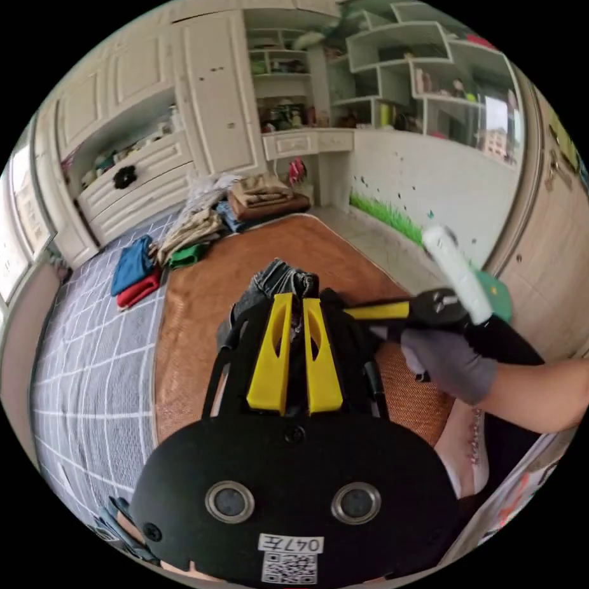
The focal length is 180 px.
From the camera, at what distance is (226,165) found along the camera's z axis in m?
1.456

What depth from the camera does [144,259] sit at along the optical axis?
31.00 inches

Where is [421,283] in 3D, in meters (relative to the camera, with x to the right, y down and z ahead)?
(1.315, -0.118, 1.573)

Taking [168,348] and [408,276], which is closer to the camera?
[168,348]

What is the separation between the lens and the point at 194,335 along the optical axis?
22.32 inches

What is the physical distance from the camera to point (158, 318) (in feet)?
2.126

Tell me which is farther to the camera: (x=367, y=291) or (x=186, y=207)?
(x=186, y=207)

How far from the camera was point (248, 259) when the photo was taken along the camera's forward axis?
83.2cm

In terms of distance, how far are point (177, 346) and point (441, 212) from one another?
211.8 cm

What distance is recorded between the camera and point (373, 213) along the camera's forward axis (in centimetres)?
209.0

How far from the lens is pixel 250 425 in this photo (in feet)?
0.158

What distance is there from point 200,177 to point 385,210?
6.893 ft

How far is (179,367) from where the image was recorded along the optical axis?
480 millimetres

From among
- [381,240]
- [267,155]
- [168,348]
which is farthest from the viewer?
[381,240]

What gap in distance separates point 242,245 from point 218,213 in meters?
0.389

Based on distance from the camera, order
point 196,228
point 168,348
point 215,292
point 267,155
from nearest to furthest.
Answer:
point 168,348
point 215,292
point 196,228
point 267,155

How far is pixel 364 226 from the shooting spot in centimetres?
235.6

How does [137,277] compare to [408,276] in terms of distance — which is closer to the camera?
[137,277]

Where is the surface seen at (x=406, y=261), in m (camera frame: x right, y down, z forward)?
(1.287, -0.378, 1.792)

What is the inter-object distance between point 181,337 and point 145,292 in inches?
17.64

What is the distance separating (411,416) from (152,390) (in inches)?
29.53

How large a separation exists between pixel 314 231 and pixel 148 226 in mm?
1717

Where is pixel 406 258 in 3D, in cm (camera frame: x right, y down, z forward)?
(131.4, -42.4, 182.6)
